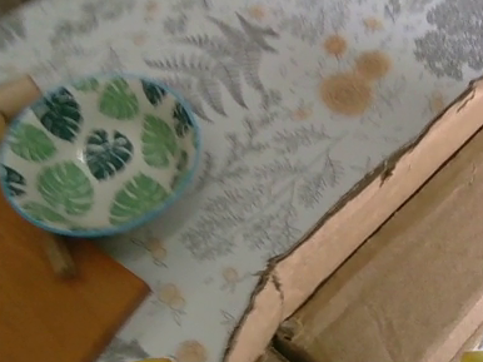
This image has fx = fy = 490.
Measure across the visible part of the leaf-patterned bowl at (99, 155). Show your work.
Real span ≈ 12.2 cm
Edges: (3, 188), (195, 124)
Span in the image = √((195 − 3)² + (188 − 124)²) = 202 px
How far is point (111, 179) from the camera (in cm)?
35.0
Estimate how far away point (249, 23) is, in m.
0.443
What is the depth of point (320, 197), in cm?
36.3
